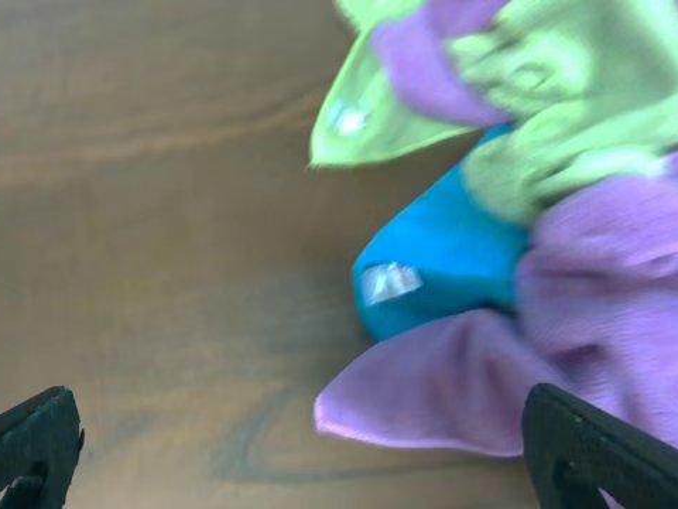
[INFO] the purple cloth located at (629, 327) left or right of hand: right
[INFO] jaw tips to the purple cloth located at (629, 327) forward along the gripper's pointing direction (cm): 8.1
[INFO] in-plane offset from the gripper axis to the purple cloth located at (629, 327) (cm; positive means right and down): (13.3, 3.1)
